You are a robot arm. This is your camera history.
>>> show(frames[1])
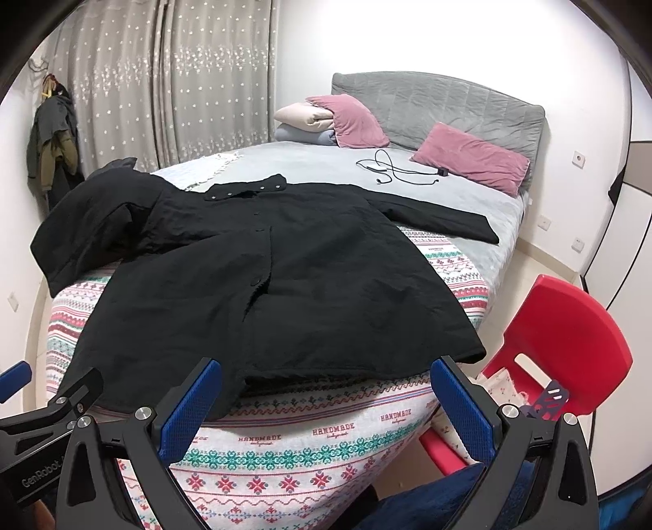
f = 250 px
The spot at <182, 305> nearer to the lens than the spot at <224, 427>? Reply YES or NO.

NO

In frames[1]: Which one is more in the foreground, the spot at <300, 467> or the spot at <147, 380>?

spot at <300, 467>

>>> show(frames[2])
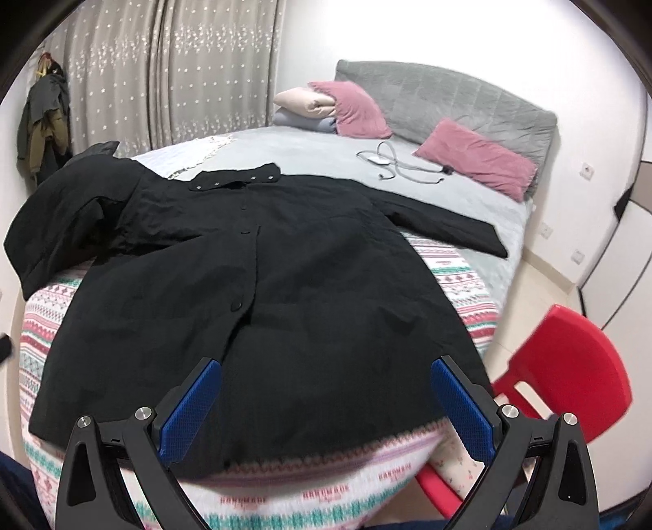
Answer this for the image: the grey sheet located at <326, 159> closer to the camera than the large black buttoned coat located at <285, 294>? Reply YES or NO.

NO

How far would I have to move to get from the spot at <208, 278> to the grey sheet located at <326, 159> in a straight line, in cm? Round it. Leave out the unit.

78

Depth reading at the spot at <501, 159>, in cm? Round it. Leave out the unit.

102

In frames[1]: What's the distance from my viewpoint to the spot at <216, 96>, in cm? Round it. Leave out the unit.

175

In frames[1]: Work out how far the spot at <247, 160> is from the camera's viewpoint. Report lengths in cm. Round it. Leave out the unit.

114

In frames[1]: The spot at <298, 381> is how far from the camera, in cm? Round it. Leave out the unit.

22

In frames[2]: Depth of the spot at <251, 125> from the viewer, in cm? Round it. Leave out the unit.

218

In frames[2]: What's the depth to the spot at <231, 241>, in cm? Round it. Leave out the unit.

34

